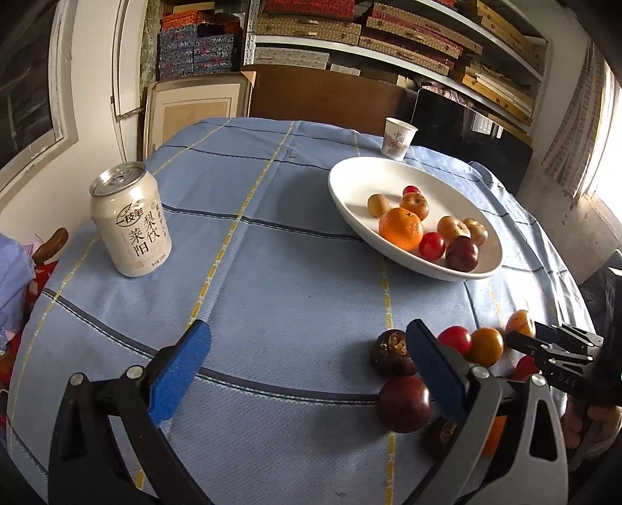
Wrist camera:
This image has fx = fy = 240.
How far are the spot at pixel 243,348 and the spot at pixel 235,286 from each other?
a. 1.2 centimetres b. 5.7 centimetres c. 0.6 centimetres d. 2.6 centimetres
b

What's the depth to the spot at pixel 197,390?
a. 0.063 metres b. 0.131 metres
b

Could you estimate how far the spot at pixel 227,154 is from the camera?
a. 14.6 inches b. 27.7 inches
a

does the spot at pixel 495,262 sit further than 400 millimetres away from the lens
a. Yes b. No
b

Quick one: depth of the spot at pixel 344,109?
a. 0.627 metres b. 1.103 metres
b

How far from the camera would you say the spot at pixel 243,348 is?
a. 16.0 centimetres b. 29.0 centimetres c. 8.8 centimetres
a

